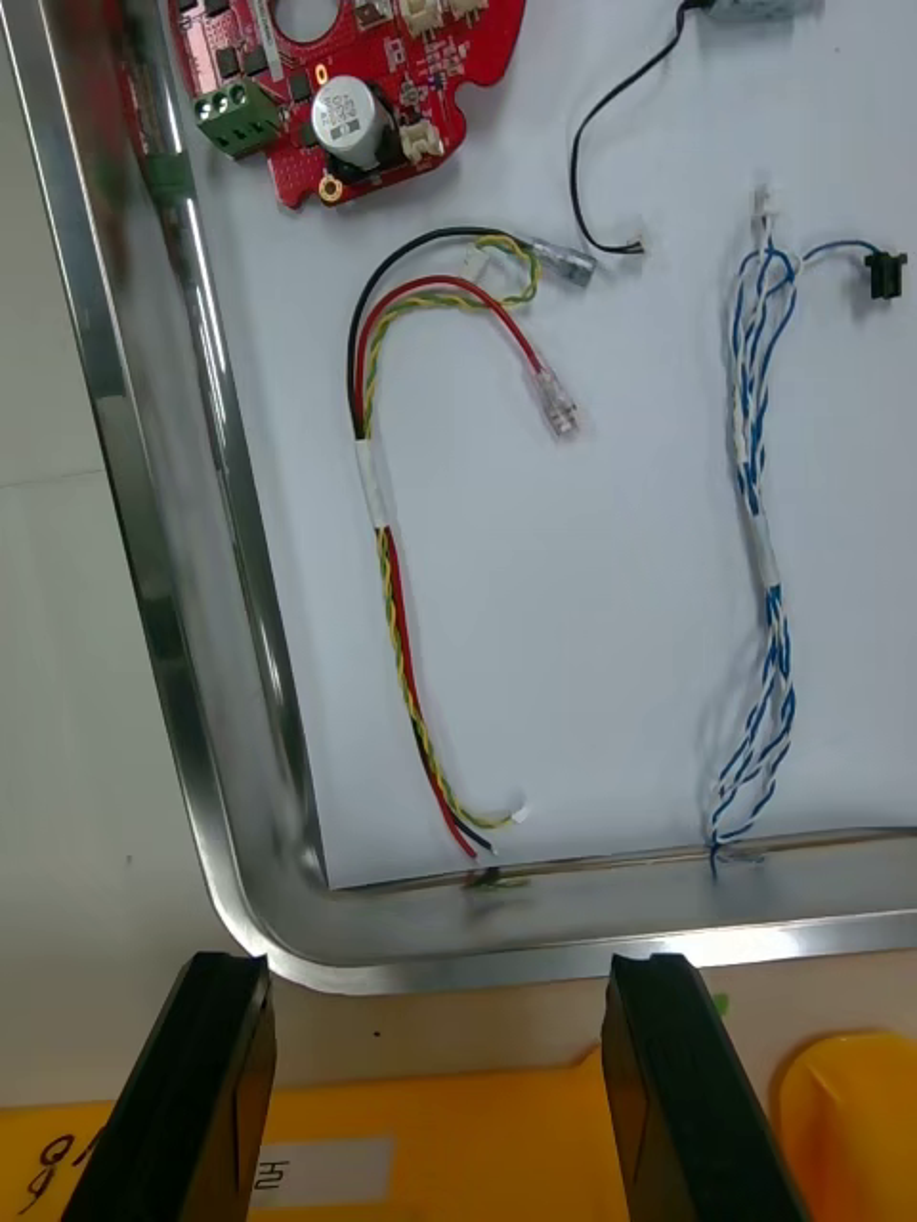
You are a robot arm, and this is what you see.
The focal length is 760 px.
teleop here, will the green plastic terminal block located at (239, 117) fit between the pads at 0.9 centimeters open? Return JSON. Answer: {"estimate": false}
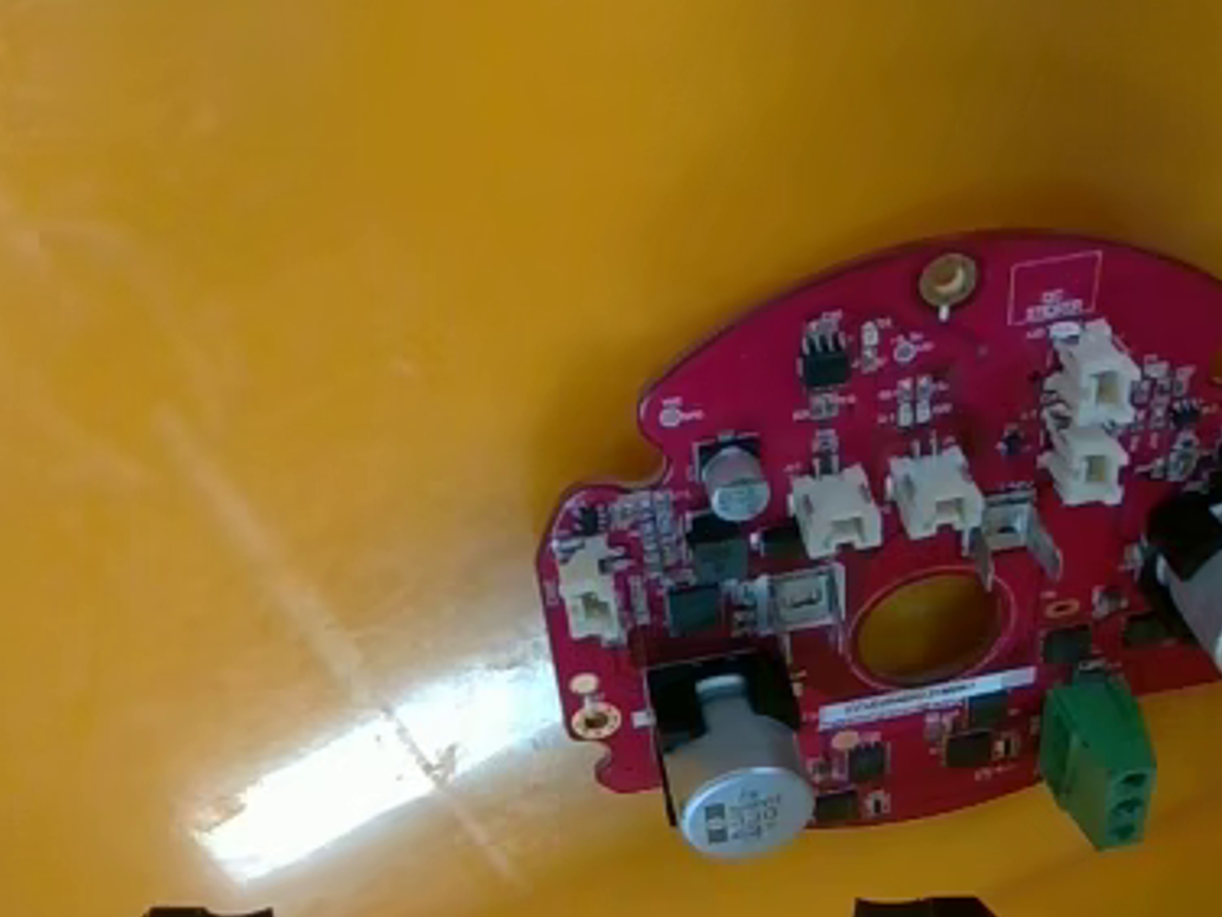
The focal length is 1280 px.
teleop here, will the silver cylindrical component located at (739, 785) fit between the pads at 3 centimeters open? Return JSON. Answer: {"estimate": true}
